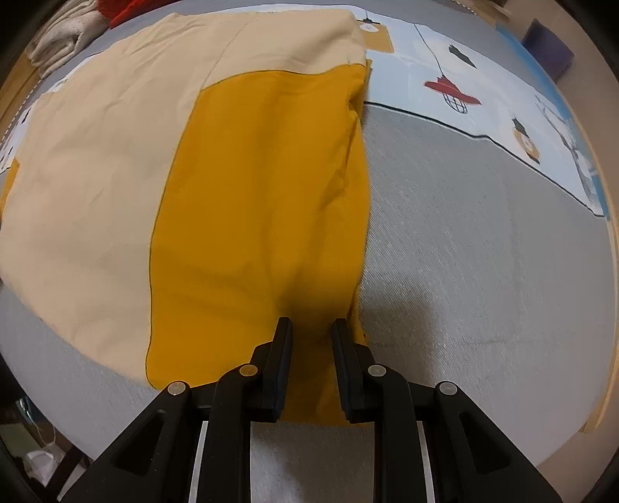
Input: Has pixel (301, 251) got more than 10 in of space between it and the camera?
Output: No.
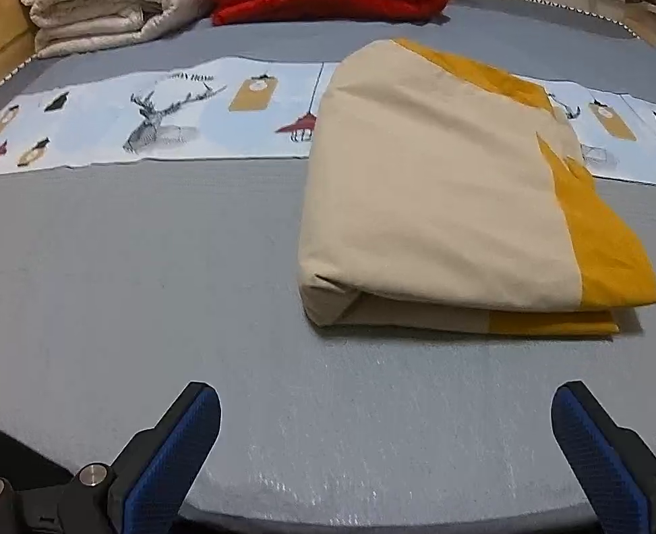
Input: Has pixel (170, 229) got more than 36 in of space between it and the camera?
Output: No.
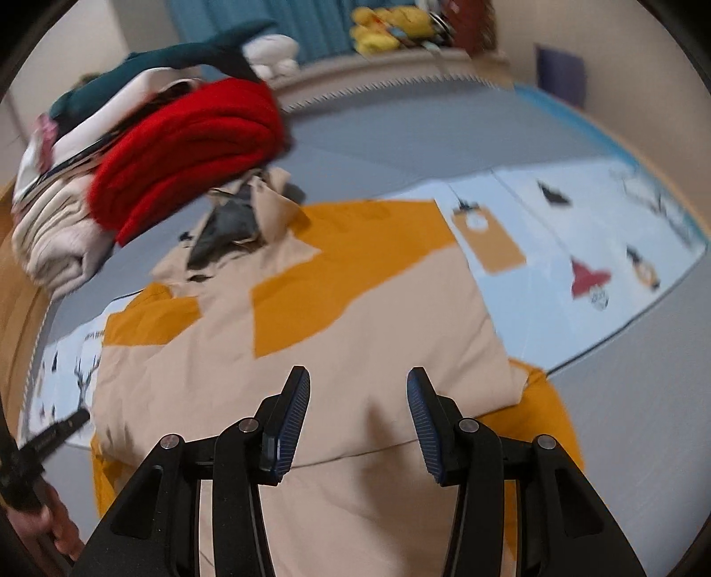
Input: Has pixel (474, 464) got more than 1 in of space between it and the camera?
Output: Yes.
